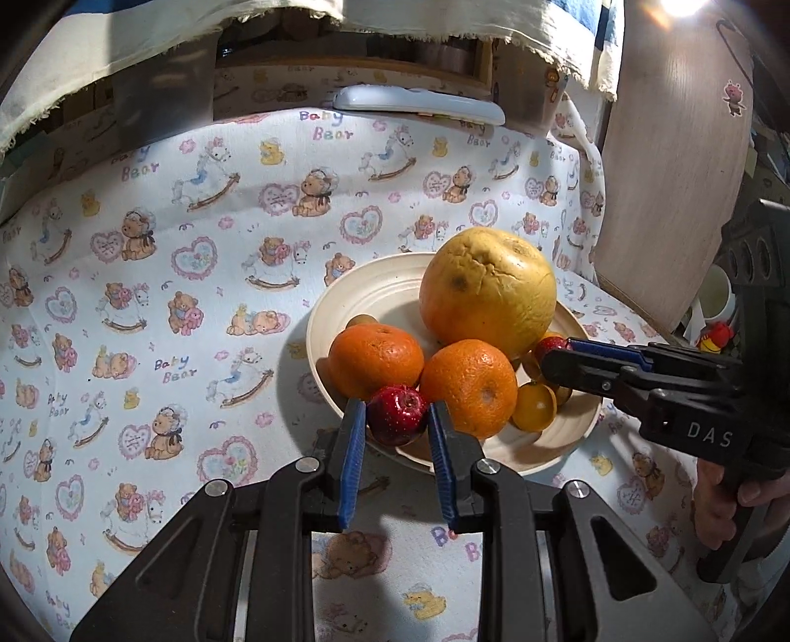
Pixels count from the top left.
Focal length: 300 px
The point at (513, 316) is 55 millimeters above the work surface.
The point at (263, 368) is 0 millimeters above the work surface.
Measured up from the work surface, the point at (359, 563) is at 0 millimeters.
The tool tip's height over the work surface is 35 millimeters.
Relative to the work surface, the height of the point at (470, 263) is 71 millimeters.
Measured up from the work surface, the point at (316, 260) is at 27 millimeters.
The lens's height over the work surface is 148 millimeters.
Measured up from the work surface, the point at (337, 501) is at 66 millimeters.
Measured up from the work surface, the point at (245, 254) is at 46 millimeters.
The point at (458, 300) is 54 millimeters above the work surface.
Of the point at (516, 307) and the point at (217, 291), the point at (217, 291) is lower.
